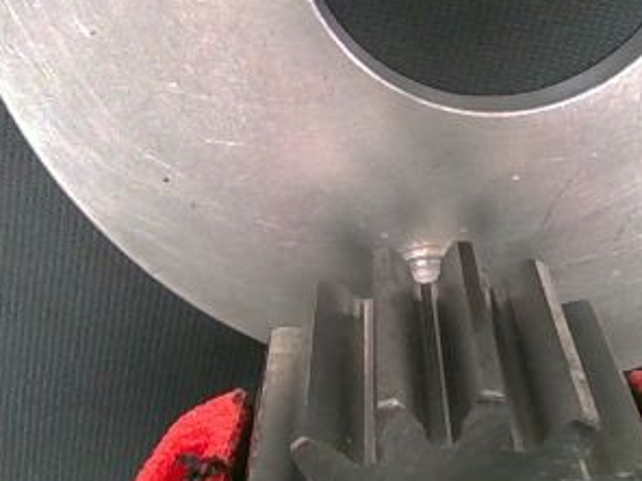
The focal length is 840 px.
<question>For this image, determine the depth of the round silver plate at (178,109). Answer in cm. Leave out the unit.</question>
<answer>11.2</answer>
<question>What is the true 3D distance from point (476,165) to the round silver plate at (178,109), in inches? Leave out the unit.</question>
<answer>1.6</answer>
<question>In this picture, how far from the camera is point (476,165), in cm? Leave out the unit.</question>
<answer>11.2</answer>
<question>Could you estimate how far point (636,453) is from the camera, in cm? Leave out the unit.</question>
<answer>7.5</answer>
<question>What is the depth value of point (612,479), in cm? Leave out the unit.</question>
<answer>7.4</answer>
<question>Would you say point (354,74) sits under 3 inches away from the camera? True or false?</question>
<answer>false</answer>
